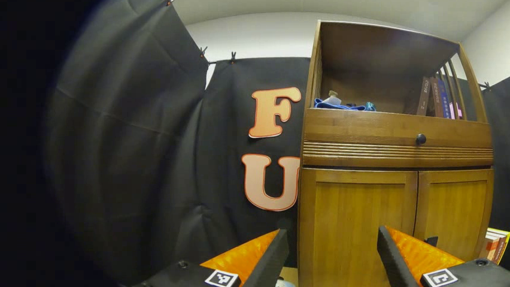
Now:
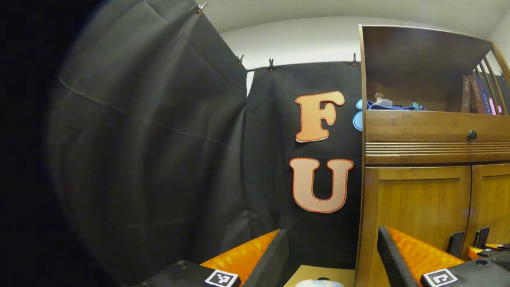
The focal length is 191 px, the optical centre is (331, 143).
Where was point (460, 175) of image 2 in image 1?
[404, 180]
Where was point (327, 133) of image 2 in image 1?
[280, 130]
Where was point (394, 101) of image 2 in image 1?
[345, 100]
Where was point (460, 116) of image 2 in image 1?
[410, 119]
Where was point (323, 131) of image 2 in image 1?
[276, 127]
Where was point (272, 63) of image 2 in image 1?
[234, 56]
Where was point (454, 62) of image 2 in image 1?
[416, 63]
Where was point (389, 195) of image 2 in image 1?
[327, 198]
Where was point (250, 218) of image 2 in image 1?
[204, 214]
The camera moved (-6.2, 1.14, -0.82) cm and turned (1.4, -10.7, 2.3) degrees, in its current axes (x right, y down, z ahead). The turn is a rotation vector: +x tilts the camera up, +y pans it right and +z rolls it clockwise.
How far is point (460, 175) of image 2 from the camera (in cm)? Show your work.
Same point in image 1: (404, 180)
Lens distortion: too large to triangulate
Estimated depth ~ 38.9 cm
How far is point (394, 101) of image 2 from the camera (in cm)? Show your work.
Same point in image 1: (345, 100)
Lens distortion: too large to triangulate
Estimated depth ~ 88.2 cm
